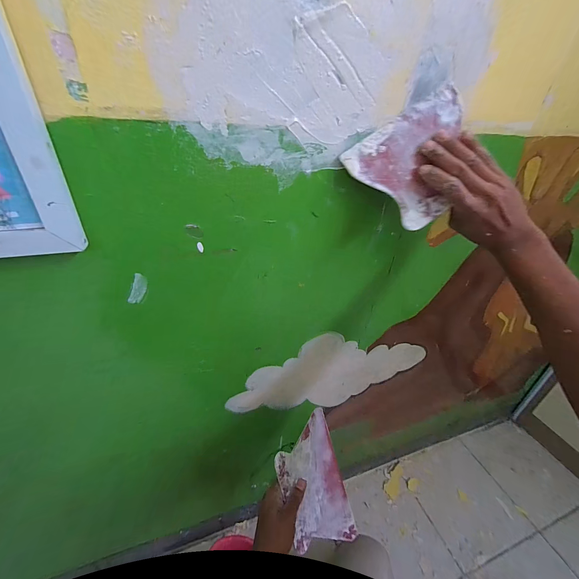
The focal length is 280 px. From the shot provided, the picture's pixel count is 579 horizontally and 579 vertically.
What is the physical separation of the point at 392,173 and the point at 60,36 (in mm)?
351

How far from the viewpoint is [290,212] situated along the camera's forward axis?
14.73 inches

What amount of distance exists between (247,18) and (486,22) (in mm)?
290

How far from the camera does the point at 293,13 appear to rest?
269mm

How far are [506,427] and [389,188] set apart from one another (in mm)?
1244

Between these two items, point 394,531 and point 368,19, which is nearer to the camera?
point 368,19

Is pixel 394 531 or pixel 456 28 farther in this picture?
pixel 394 531

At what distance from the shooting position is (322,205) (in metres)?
0.38

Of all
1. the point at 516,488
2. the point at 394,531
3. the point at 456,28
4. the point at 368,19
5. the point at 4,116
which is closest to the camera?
the point at 4,116

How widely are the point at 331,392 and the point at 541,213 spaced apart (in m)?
0.57

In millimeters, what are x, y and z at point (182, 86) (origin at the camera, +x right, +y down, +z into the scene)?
(-104, -197, 271)

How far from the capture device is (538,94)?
0.41m

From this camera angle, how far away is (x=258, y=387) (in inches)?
21.32

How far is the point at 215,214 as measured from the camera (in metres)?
0.34

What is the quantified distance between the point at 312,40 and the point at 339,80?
0.05 m

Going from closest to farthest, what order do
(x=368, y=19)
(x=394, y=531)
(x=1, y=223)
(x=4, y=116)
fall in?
(x=4, y=116) → (x=1, y=223) → (x=368, y=19) → (x=394, y=531)

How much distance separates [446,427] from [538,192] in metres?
0.84

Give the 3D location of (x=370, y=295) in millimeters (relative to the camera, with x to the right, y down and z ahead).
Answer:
(150, 11, 516)

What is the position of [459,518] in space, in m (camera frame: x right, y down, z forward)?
(0.529, 0.710, 0.864)

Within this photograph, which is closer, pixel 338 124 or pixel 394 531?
pixel 338 124

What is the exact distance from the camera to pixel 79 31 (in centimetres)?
23.1

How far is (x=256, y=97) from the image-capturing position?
0.29m

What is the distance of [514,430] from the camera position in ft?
3.59
